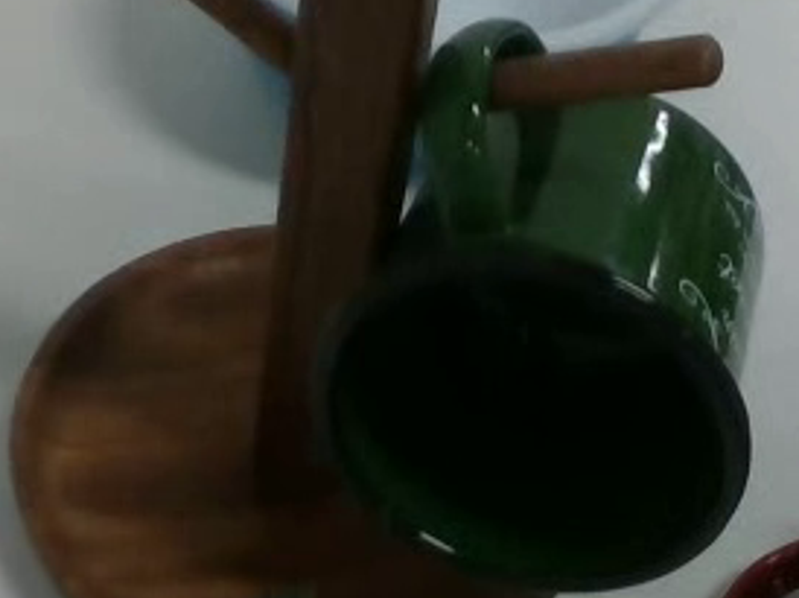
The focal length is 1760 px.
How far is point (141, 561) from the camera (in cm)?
41.3
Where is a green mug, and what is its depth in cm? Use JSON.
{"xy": [532, 401], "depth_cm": 41.5}
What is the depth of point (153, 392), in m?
0.444
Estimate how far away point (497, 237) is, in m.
0.336
